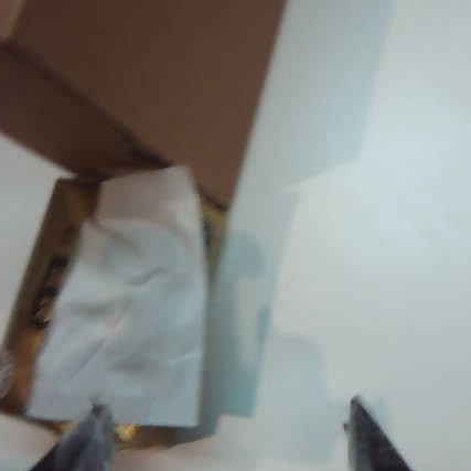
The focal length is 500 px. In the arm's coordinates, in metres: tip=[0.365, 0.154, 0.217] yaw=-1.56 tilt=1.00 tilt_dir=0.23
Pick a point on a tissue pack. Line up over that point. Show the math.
Tissue pack: pixel (109, 323)
Going straight down, the gripper lands at: (384, 423)
Gap right in the image ≈ -0.128 m
Gap up in the image ≈ 0.044 m
Image right, in the arm's axes = (cos(yaw), sin(yaw)) = (cos(-1.56), sin(-1.56)) = (0.011, -1.000)
Image up, in the arm's axes = (-sin(yaw), cos(yaw)) = (1.000, 0.011)
Move = gap right * image right + gap up * image up = -0.128 * (0.011, -1.000) + 0.044 * (1.000, 0.011) = (0.043, 0.128) m
New position = tip + move = (0.365, 0.154) + (0.043, 0.128) = (0.408, 0.282) m
Distance to move = sqrt(0.043^2 + 0.128^2) = 0.135 m
Lined up before the move (within 0.02 m)? 0.135 >= 0.02, so no
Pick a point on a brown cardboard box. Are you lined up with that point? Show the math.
Brown cardboard box: pixel (142, 57)
Going straight down, the gripper lands at: (384, 423)
Gap right in the image ≈ -0.081 m
Gap up in the image ≈ 0.152 m
Image right, in the arm's axes = (cos(yaw), sin(yaw)) = (cos(-1.56), sin(-1.56)) = (0.011, -1.000)
Image up, in the arm's axes = (-sin(yaw), cos(yaw)) = (1.000, 0.011)
Move = gap right * image right + gap up * image up = -0.081 * (0.011, -1.000) + 0.152 * (1.000, 0.011) = (0.151, 0.083) m
New position = tip + move = (0.365, 0.154) + (0.151, 0.083) = (0.516, 0.237) m
Distance to move = sqrt(0.151^2 + 0.083^2) = 0.172 m
Lined up (within 0.02 m)? 0.172 >= 0.02, so no
